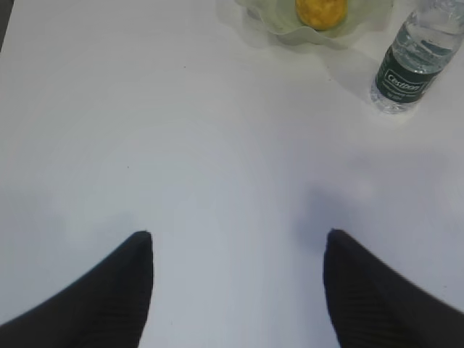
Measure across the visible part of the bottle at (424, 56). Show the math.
True size ≈ 5.7 cm
Edge pixels: (396, 36), (441, 69)
Size in pixels = √((441 - 396)² + (69 - 36)²) = 56 px
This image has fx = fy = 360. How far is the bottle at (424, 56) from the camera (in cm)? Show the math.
Depth = focal length × true size / size in pixels = 360 × 5.7 / 56 = 36.6 cm
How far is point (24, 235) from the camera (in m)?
0.395
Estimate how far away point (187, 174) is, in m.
0.419
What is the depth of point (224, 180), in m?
0.414
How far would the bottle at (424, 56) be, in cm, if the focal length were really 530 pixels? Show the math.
Depth = focal length × true size / size in pixels = 530 × 5.7 / 56 = 53.9 cm
